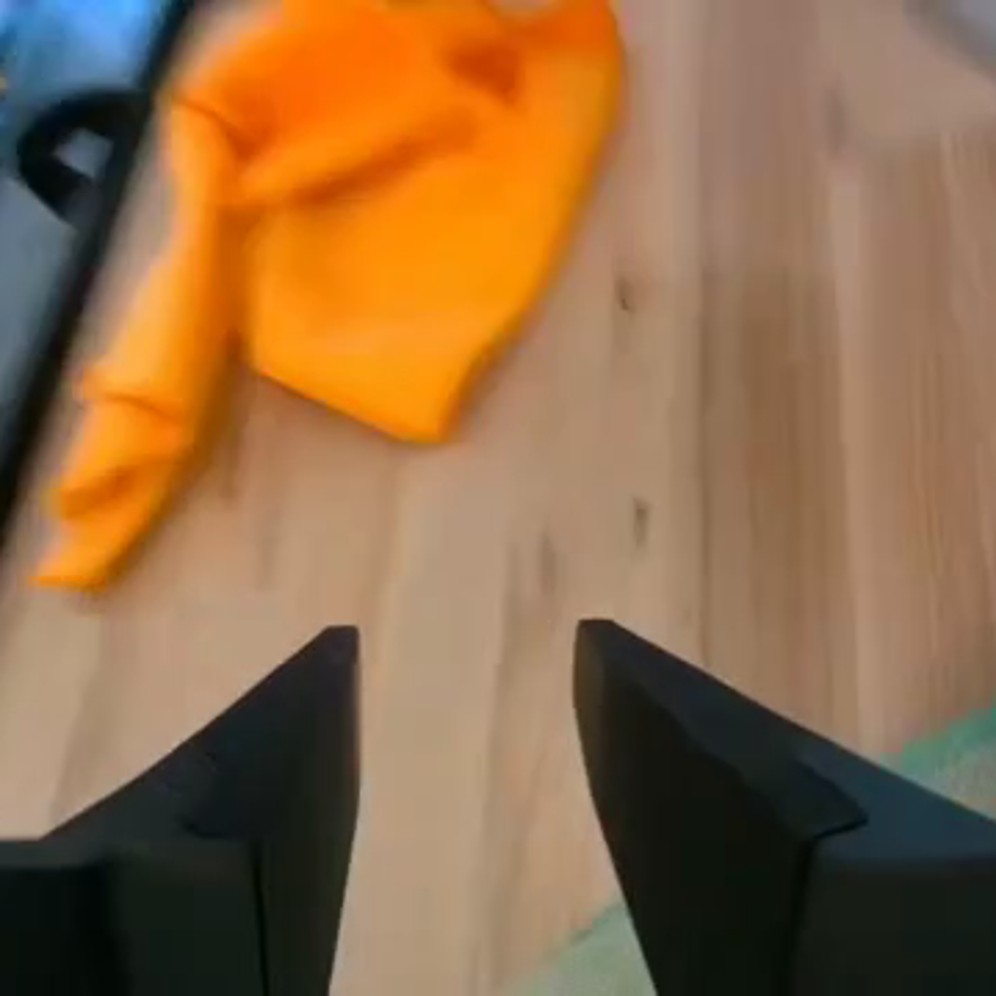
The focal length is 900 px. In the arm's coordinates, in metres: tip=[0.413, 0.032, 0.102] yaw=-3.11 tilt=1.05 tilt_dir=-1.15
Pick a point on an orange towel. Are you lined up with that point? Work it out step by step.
Orange towel: pixel (385, 134)
Where the gripper would land, going straight down: (729, 843)
Offset right in the picture ≈ -0.062 m
Offset up in the picture ≈ 0.258 m
Picture right, in the arm's axes = (cos(yaw), sin(yaw)) = (cos(-3.11), sin(-3.11)) = (-1.000, -0.032)
Picture up, in the arm's axes = (-sin(yaw), cos(yaw)) = (0.032, -1.000)
Move = offset right * picture right + offset up * picture up = -0.062 * (-1.000, -0.032) + 0.258 * (0.032, -1.000) = (0.070, -0.256) m
Target = tip + move = (0.413, 0.032) + (0.070, -0.256) = (0.483, -0.224) m
Distance to move = sqrt(0.070^2 + (-0.256)^2) = 0.265 m
Lined up (within 0.02 m)? 0.265 >= 0.02, so no
